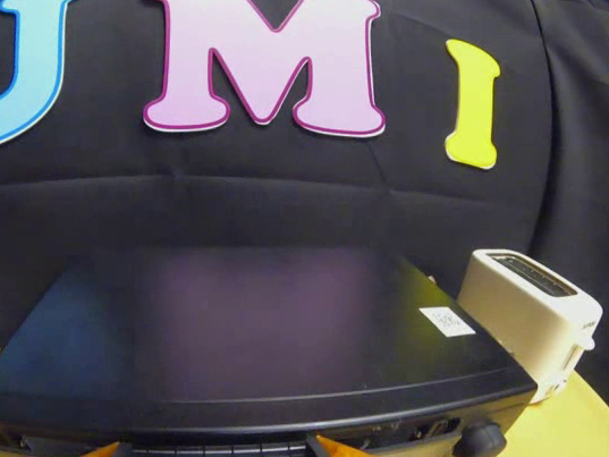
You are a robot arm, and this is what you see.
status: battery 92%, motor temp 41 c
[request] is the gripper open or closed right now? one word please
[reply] open
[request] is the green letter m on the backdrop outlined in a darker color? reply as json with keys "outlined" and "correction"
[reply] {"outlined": true, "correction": "the m is pink, not green, and its outline is a darker purple-pink"}
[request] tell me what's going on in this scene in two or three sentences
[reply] a wide, shiny black appliance with a small white label on top sits in front of a black cloth, with a white toaster beside it on a yellow surface. colorful letters hang on the cloth, including a pink m and a yellow i. two orange tips of the gripper show at the bottom edge.
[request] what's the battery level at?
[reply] it's at 92%
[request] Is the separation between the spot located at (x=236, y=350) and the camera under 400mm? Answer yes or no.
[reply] yes
